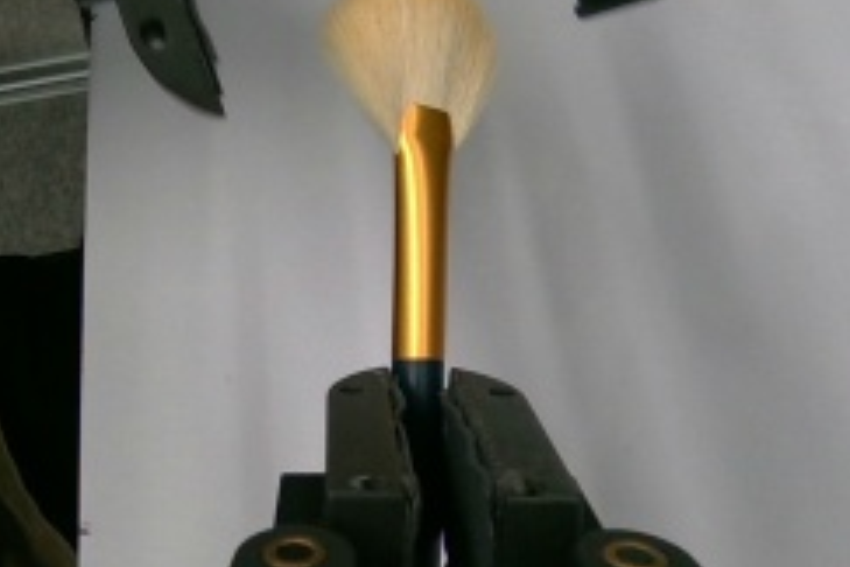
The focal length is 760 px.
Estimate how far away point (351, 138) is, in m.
0.253
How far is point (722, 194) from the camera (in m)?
0.228
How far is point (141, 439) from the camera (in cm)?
21.7
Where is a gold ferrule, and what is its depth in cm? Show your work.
Location: (421, 155)
Endpoints: (420, 359), (425, 107)
Span in the image = √((425 - 420)² + (359 - 107)²) = 252 px
Physical span ≈ 2.9 cm
Distance from the camera = focal length × physical span / span in the image = 760 × 2.9 / 252 = 8.7 cm
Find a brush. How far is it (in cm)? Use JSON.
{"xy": [411, 43], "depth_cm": 8.6}
